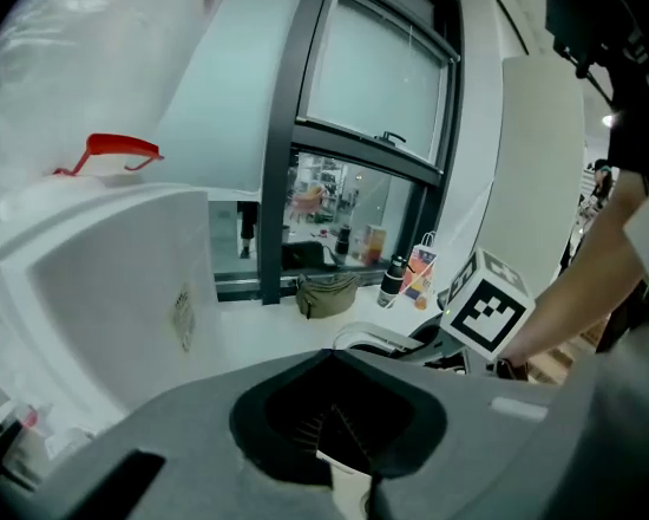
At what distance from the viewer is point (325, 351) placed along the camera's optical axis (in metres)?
0.100

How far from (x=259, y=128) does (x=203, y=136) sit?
0.630 feet

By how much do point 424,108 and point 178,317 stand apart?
4.161 ft

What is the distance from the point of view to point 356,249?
3.824 feet

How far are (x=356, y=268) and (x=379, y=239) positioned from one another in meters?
0.282

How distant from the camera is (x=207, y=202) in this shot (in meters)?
0.256

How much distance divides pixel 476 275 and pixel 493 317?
4.1cm

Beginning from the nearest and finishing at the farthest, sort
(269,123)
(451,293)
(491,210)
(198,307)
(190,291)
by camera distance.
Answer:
(451,293) → (190,291) → (198,307) → (269,123) → (491,210)

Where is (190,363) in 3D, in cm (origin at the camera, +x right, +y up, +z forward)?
(-15.3, -11.6, 15.9)

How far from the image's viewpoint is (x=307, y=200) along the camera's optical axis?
2.799 ft

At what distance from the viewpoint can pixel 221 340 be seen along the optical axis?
0.328 metres

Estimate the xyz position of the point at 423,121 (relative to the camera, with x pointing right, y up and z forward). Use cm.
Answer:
(53.1, 76.9, 75.7)

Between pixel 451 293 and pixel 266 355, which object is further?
pixel 266 355

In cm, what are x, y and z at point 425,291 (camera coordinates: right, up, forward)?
(51.8, -16.0, 82.9)

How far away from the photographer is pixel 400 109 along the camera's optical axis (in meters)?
0.686

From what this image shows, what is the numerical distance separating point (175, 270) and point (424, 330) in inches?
12.66

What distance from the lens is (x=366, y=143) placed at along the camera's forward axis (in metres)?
0.653

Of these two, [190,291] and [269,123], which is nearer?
[190,291]

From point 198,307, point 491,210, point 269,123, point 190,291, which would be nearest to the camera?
point 190,291

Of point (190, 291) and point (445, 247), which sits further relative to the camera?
point (445, 247)

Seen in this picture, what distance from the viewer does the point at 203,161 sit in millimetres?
507

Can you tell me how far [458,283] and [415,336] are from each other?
0.117 m

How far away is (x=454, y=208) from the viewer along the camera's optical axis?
33.76 inches
